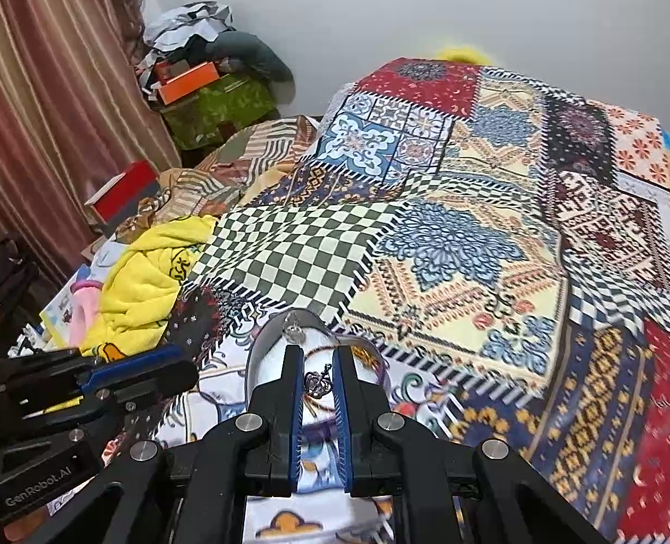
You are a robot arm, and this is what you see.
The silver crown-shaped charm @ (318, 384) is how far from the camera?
around 8.7 inches
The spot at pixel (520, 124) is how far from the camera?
around 19.3 inches
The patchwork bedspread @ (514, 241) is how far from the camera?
around 11.1 inches
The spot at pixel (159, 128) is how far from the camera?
around 60.2 inches
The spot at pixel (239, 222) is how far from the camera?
around 16.8 inches
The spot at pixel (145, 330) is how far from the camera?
around 17.1 inches
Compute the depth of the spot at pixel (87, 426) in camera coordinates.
around 3.9 inches
